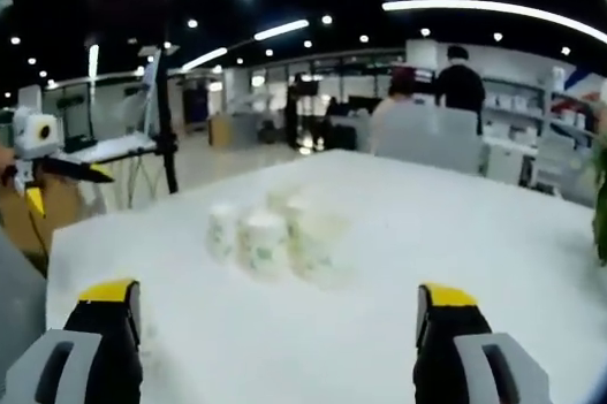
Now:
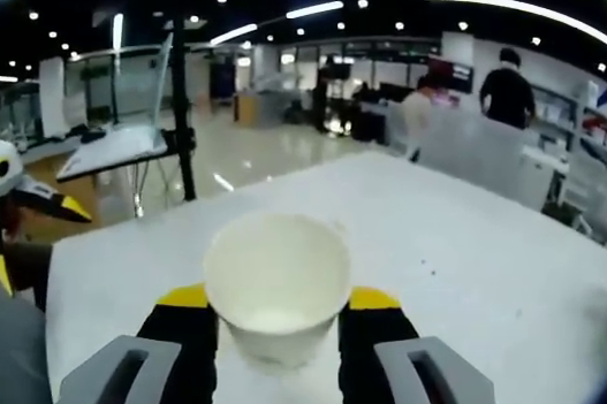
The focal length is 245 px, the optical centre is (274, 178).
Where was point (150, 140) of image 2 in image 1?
[140, 141]
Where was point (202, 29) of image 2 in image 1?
[174, 55]
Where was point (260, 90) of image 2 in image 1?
[233, 112]
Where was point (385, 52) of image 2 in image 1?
[352, 66]
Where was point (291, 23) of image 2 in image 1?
[260, 45]
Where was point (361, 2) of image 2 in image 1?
[325, 19]
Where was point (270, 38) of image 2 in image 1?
[239, 61]
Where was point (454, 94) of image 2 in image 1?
[420, 98]
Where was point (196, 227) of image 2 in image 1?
[183, 209]
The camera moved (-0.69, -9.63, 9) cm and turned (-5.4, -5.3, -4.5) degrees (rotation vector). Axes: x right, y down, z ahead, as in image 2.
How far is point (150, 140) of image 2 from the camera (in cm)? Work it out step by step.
Match in image 1: (140, 141)
Lens distortion: too large to triangulate
Depth by eye ~ 52.8 cm
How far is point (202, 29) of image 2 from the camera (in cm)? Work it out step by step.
Match in image 1: (174, 55)
Lens distortion: too large to triangulate
Depth by eye ~ 492.1 cm
